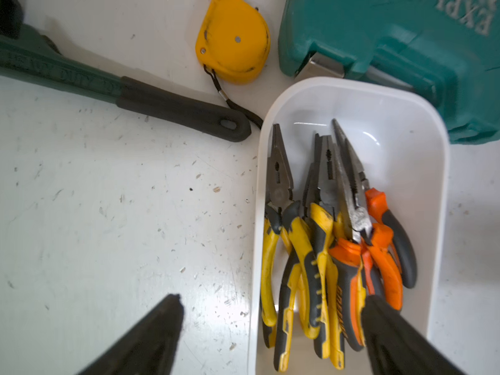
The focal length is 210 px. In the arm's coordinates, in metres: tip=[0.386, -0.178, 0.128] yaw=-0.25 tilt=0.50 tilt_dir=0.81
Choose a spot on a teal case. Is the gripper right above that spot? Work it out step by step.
Teal case: at (454, 47)
Where the gripper would land: (254, 260)
Gap right in the picture ~ 0.181 m
Gap up in the picture ~ 0.161 m
Picture right, in the arm's axes = (cos(yaw), sin(yaw)) = (cos(-0.25), sin(-0.25)) = (0.969, -0.247)
Picture up, in the arm's axes = (-sin(yaw), cos(yaw)) = (0.247, 0.969)
Move = gap right * picture right + gap up * picture up = 0.181 * (0.969, -0.247) + 0.161 * (0.247, 0.969) = (0.215, 0.111) m
New position = tip + move = (0.386, -0.178) + (0.215, 0.111) = (0.601, -0.067) m
Distance to move = sqrt(0.215**2 + 0.111**2) = 0.242 m
Lined up (within 0.02 m)? 0.242 >= 0.02, so no
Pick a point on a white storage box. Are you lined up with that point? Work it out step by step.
White storage box: at (392, 124)
Where the gripper would land: (254, 260)
Gap right in the picture ~ 0.137 m
Gap up in the picture ~ 0.100 m
Picture right, in the arm's axes = (cos(yaw), sin(yaw)) = (cos(-0.25), sin(-0.25)) = (0.969, -0.247)
Picture up, in the arm's axes = (-sin(yaw), cos(yaw)) = (0.247, 0.969)
Move = gap right * picture right + gap up * picture up = 0.137 * (0.969, -0.247) + 0.100 * (0.247, 0.969) = (0.157, 0.063) m
New position = tip + move = (0.386, -0.178) + (0.157, 0.063) = (0.543, -0.115) m
Distance to move = sqrt(0.157**2 + 0.063**2) = 0.169 m
Lined up (within 0.02 m)? 0.169 >= 0.02, so no
